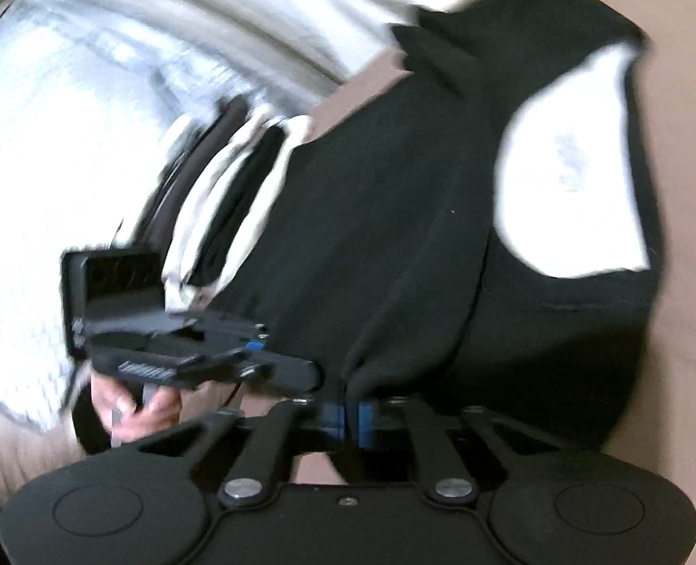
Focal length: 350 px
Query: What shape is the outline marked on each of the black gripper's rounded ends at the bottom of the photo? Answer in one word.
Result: Oval
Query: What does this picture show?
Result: A gripper is pinching a black piece of clothing on a brownish surface, with another hand-held gripper on the left and a row of folded black and white cloths behind it.
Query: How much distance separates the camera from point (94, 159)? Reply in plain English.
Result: From the viewpoint of this photo, point (94, 159) is 94.3 cm away.
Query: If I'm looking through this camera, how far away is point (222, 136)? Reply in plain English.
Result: Looking through the camera, point (222, 136) is about 58.8 cm away.
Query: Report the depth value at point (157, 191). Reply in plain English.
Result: Point (157, 191) lies at roughly 55.8 cm from the camera.
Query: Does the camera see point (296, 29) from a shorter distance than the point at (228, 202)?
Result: Nope
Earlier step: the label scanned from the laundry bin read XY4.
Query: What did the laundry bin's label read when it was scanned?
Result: It read XY4.
